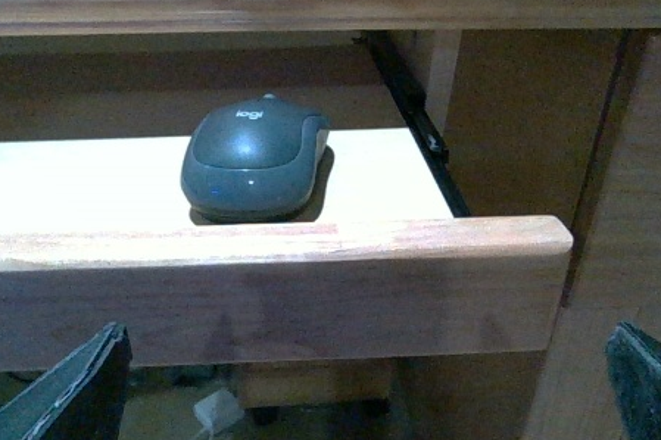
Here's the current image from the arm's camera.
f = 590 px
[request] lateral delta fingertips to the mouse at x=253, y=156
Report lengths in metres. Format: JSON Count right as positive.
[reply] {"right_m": -0.033}
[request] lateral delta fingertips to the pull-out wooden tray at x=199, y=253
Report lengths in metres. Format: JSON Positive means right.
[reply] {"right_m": -0.047}
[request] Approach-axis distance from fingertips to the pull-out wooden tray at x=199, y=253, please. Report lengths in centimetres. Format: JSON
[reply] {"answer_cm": 8.7}
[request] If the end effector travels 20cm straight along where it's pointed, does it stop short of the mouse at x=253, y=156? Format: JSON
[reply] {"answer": false}
